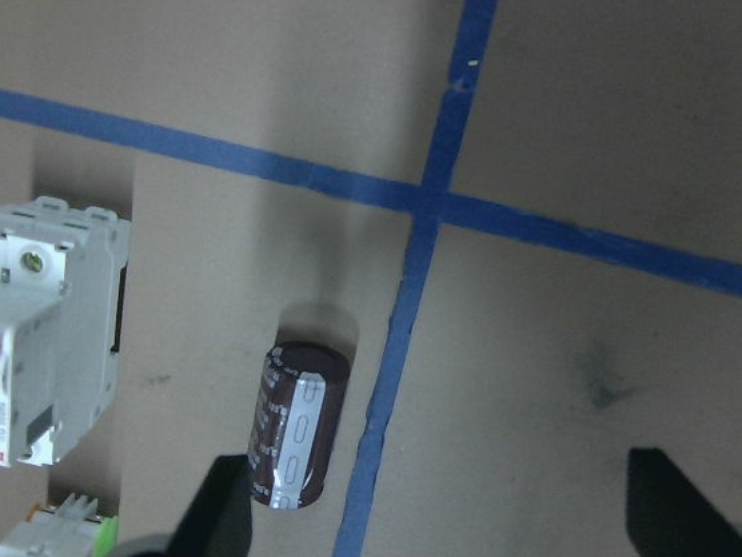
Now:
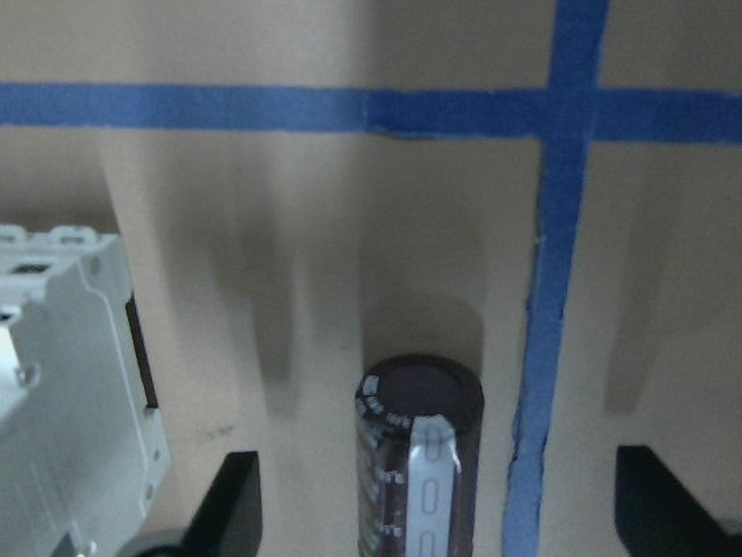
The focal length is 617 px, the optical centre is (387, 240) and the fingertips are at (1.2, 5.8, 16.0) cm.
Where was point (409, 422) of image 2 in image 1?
[298, 373]
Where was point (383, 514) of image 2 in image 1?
[267, 438]
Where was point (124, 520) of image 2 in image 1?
[81, 418]
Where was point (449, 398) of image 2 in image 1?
[327, 366]
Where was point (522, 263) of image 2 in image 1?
[390, 292]
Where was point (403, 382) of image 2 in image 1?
[299, 354]
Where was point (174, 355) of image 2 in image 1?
[140, 315]
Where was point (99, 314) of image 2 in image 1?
[107, 269]
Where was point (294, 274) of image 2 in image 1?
[240, 273]
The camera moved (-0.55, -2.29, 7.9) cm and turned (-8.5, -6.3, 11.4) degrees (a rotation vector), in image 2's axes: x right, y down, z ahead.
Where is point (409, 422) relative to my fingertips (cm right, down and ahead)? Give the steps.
Same point in image 1: (298, 373)
Lens distortion: small
With the camera's turn undone = (298, 373) rotated by (8.5, 6.3, -11.4) degrees = (386, 287)
Parallax in y = 287 − 422 = -135 px
Pixels from centre = 287 − 240 = 47 px
Depth = (focal length × move down − pixels from centre × move ahead) / parallax = (617 × (-2.29) − 47 × 7.9) / (-135) = (-1412.93 − 371.3) / (-135) = -1784.23 / (-135) = 13.2 cm
Right of the camera = (x − centre x) × depth / focal length = (409 − 387) × 13.2 / 617 = 0.5 cm
Down from the camera = (y − centre y) × depth / focal length = (422 − 240) × 13.2 / 617 = 3.9 cm
From the fingertips = (right, down, depth) − fingertips = (0.5, 3.9, 13.2) − (1.2, 5.8, 16.0) = (-0.7, -1.9, -2.8) cm
Would the fingertips close on that exact spot? no
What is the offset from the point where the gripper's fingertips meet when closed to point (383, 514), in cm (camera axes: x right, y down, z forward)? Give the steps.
Same point in image 1: (267, 438)
Lens distortion: small
With the camera's turn undone = (267, 438) rotated by (8.5, 6.3, -11.4) degrees = (369, 352)
Parallax in y = 352 − 514 = -162 px
Pixels from centre = 352 − 240 = 112 px
Depth = (focal length × move down − pixels from centre × move ahead) / parallax = (617 × (-2.29) − 112 × 7.9) / (-162) = (-1412.93 − 884.8) / (-162) = -2297.73 / (-162) = 14.2 cm
Right of the camera = (x − centre x) × depth / focal length = (383 − 387) × 14.2 / 617 = -0.1 cm
Down from the camera = (y − centre y) × depth / focal length = (514 − 240) × 14.2 / 617 = 6.3 cm
From the fingertips = (right, down, depth) − fingertips = (-0.1, 6.3, 14.2) − (1.2, 5.8, 16.0) = (-1.3, 0.5, -1.8) cm
Would the fingertips close on that exact spot? yes
